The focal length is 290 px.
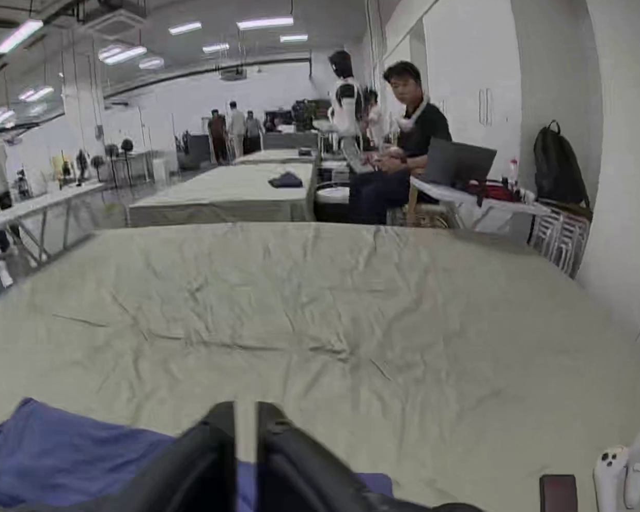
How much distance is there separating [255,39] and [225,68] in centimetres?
108.2

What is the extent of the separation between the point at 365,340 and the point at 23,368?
69.9 cm

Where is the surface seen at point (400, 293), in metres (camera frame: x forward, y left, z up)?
(0.696, -0.197, -0.087)

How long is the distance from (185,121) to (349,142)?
20.539 feet

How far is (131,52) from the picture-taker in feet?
16.442

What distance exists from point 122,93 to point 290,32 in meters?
4.865

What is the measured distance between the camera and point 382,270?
802 millimetres

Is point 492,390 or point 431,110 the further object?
point 431,110

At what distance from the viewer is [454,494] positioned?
0.874 feet

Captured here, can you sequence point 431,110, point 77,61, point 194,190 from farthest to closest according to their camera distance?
point 77,61
point 194,190
point 431,110

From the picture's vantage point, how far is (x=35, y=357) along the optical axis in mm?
375

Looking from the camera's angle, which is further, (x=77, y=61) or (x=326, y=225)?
(x=77, y=61)

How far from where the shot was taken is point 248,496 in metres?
0.251

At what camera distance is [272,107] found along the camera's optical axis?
6.778 meters

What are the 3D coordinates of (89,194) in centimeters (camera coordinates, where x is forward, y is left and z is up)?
(97.7, 97.2, 29.7)

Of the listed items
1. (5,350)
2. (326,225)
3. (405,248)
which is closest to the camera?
(5,350)

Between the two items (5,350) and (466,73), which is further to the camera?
(466,73)

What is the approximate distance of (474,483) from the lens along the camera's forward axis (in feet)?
0.905

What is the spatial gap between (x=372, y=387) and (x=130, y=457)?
14.60 inches

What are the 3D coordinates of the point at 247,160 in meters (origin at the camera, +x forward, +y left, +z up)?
(3.940, 0.976, 1.363)

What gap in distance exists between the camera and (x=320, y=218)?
98.10 inches

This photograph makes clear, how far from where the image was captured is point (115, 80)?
595.7 centimetres

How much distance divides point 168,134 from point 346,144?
6.054m
